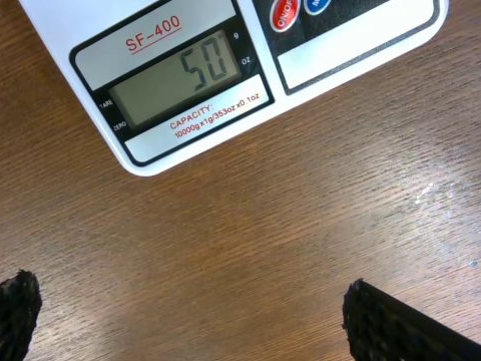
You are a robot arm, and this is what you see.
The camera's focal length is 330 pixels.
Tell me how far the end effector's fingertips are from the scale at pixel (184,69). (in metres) 0.09 m.
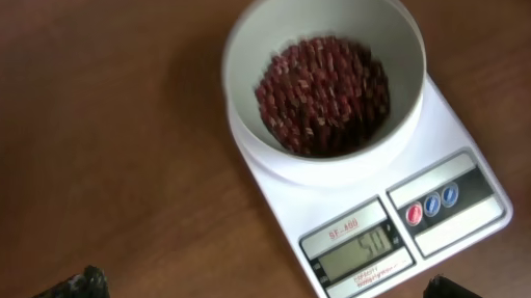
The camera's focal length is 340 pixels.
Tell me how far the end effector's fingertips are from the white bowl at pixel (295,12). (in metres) 0.20 m.
